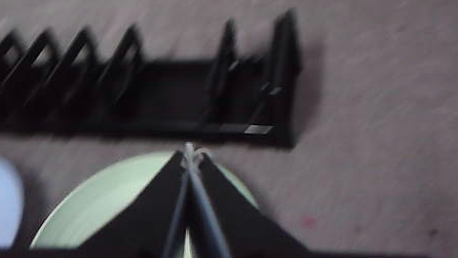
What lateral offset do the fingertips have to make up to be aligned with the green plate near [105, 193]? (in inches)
3.3 in left

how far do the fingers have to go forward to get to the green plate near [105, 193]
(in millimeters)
251 mm

